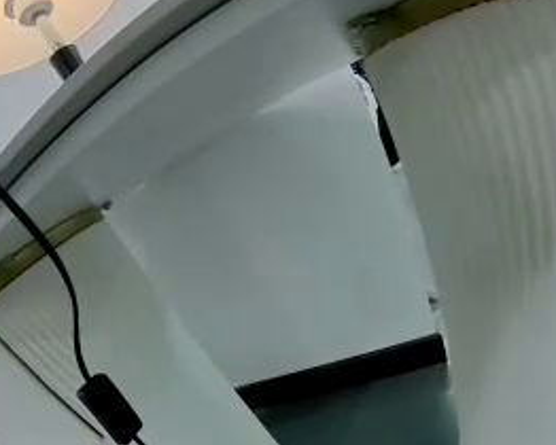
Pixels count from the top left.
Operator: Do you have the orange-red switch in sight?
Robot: no
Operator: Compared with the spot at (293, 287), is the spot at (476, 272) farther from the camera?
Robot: no
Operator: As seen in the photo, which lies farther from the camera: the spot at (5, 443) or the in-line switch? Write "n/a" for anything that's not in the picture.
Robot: spot at (5, 443)
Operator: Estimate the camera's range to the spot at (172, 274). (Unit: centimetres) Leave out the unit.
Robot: 77.9
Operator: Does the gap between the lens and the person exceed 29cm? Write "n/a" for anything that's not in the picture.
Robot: n/a
